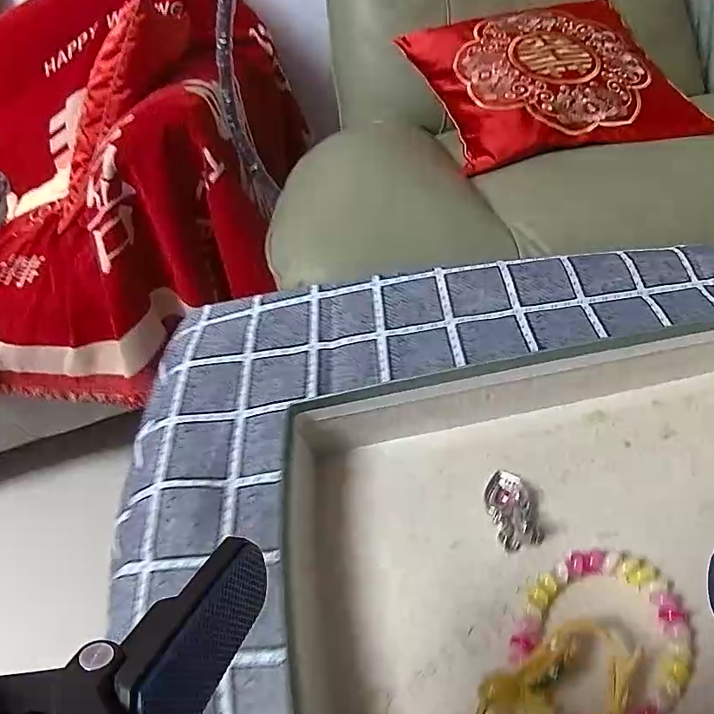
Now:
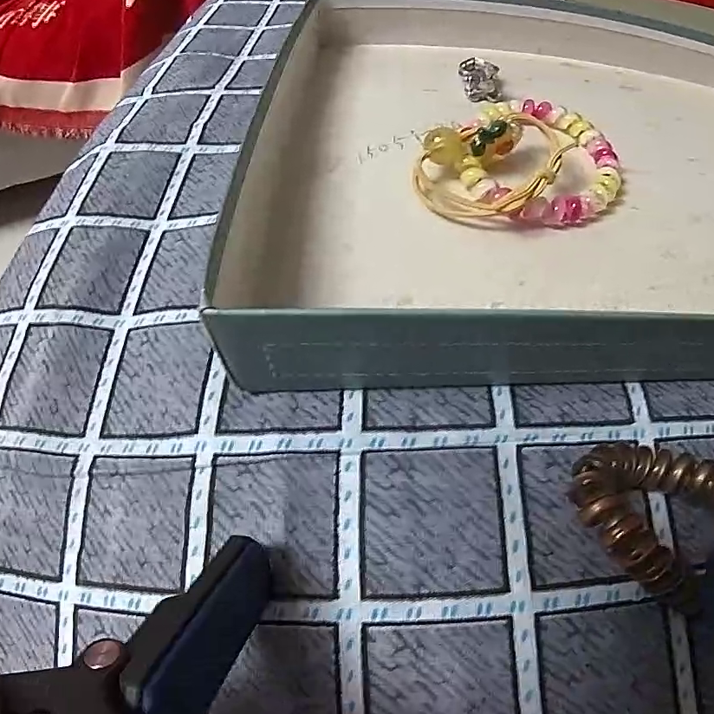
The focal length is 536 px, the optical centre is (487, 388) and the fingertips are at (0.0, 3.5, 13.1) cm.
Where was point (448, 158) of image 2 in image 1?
[508, 702]
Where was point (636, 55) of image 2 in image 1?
[666, 368]
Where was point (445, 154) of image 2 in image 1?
[505, 700]
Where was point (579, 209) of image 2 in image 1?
out of view
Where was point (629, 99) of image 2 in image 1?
[675, 458]
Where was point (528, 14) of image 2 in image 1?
[537, 373]
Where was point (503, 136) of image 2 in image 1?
[564, 668]
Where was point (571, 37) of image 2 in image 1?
[590, 379]
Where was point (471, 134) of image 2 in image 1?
[529, 668]
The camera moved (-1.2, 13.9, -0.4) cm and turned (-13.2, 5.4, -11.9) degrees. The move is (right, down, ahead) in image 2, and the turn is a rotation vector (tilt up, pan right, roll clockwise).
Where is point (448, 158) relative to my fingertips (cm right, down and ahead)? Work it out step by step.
In image 1: (508, 702)
Lens distortion: too large to triangulate
Depth ≈ 16.8 cm
Right of the camera ≈ -1.3 cm
Down from the camera ≈ -7.8 cm
Offset = (right, down, depth) - fingertips = (-1.3, -7.8, 16.8) - (0.0, 3.5, 13.1) = (-1.3, -11.3, 3.7) cm
Between the fingers? no
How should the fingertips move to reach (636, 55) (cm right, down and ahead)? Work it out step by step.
In image 1: (666, 368)
Lens distortion: too large to triangulate
Depth ≈ 25.1 cm
Right of the camera ≈ 8.4 cm
Down from the camera ≈ -18.8 cm
Offset = (right, down, depth) - fingertips = (8.4, -18.8, 25.1) - (0.0, 3.5, 13.1) = (8.4, -22.3, 12.0) cm
Between the fingers? no
